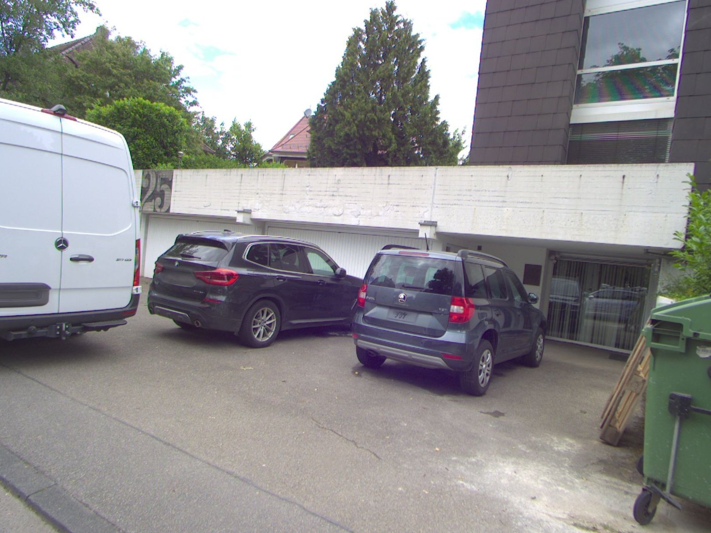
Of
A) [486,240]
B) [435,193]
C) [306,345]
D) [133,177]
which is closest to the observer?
[133,177]

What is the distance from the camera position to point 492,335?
560 cm

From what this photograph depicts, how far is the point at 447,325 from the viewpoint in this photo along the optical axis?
16.5 ft

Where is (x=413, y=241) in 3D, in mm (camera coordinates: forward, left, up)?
(10237, -1350, 560)

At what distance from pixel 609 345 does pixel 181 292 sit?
9.14 metres

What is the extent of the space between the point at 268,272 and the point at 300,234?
17.4 feet

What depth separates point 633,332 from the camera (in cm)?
982

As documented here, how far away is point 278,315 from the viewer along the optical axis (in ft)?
22.6

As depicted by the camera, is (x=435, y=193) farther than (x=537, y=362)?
Yes

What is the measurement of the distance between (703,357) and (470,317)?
8.47ft

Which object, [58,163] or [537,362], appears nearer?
[58,163]

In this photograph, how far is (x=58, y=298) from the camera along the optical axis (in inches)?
189

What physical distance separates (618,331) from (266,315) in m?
8.06

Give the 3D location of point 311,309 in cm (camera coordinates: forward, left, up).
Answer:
(744, 73, -70)

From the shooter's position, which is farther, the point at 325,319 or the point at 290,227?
the point at 290,227

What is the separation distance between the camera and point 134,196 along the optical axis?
218 inches

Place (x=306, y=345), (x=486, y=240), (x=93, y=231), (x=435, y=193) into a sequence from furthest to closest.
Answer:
(x=486, y=240)
(x=435, y=193)
(x=306, y=345)
(x=93, y=231)

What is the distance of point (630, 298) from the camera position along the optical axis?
32.4 feet

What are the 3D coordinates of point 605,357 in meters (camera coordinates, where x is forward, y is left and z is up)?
(8.70, -4.96, -1.75)

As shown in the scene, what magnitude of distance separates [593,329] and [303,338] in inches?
271

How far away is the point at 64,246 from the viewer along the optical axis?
4.71 metres

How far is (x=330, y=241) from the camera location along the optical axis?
11480mm

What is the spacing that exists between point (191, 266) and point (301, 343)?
2.15m
